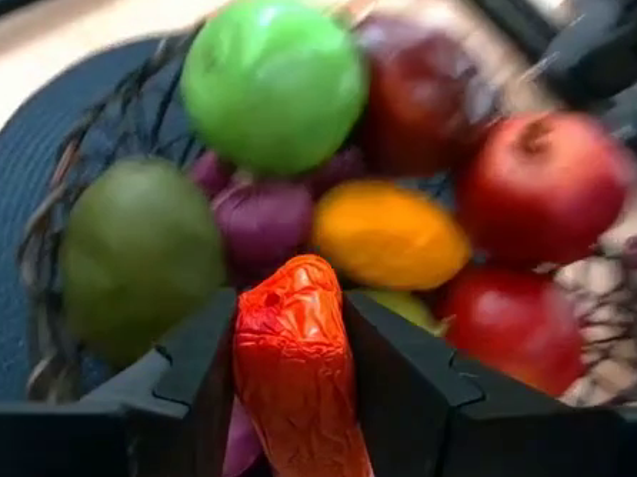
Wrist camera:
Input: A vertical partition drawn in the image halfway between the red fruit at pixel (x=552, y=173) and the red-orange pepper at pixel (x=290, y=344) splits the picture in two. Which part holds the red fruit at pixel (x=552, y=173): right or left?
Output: Right.
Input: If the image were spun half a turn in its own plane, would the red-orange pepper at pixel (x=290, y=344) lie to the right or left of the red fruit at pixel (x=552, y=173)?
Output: Right.
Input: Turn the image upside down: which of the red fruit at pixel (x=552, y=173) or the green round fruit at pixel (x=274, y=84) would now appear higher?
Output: The red fruit.
